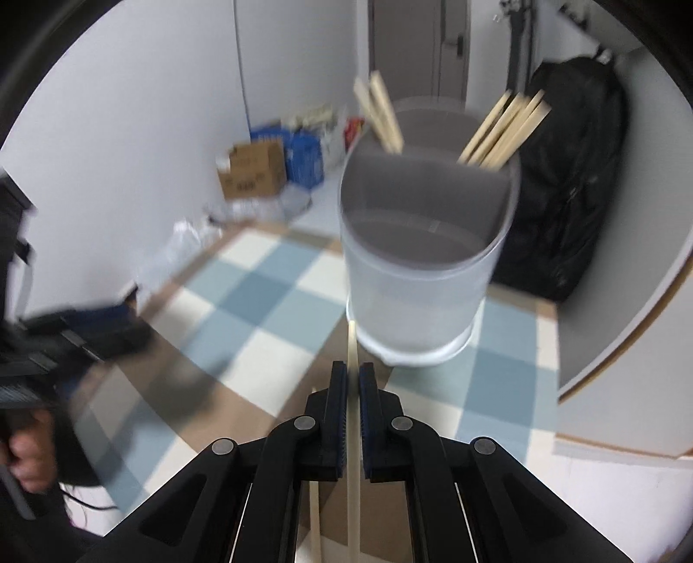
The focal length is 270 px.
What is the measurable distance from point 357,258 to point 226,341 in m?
0.154

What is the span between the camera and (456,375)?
0.196m

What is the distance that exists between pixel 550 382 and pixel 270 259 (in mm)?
317

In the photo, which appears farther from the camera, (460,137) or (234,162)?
(234,162)

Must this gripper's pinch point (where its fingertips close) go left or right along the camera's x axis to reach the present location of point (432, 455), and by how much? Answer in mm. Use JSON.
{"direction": "right", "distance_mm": 21}

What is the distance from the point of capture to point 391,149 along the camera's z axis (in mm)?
155

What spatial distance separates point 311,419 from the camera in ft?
0.262

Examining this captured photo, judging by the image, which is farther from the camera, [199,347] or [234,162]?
[234,162]

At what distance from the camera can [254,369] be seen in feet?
0.672

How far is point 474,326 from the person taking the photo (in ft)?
0.739

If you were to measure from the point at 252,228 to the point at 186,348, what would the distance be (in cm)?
19.6

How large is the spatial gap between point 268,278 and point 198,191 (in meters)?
0.979

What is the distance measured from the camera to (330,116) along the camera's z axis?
1145mm

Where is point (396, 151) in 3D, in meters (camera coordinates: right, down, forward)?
(0.028, -0.098, 0.155)

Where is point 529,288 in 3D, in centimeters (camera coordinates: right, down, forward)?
(26.2, -1.8, 33.5)

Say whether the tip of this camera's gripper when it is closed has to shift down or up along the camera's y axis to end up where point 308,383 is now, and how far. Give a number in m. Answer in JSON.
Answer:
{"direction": "down", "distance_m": 0.027}

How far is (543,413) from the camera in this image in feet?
0.531

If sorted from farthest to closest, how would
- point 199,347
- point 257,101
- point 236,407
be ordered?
1. point 257,101
2. point 199,347
3. point 236,407

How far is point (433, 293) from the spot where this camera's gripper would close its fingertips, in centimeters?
6.0

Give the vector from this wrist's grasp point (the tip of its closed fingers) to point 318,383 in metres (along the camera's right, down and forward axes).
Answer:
(-0.029, 0.027, 0.068)

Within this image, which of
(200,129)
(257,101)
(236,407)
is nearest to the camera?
(236,407)

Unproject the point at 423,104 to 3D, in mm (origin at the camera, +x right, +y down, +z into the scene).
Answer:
(51, -145, 153)

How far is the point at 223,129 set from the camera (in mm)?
910

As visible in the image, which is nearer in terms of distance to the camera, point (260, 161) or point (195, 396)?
point (195, 396)

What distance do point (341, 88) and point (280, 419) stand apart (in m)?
2.215

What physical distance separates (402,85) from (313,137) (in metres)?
1.294

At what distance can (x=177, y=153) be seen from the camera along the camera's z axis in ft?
2.492
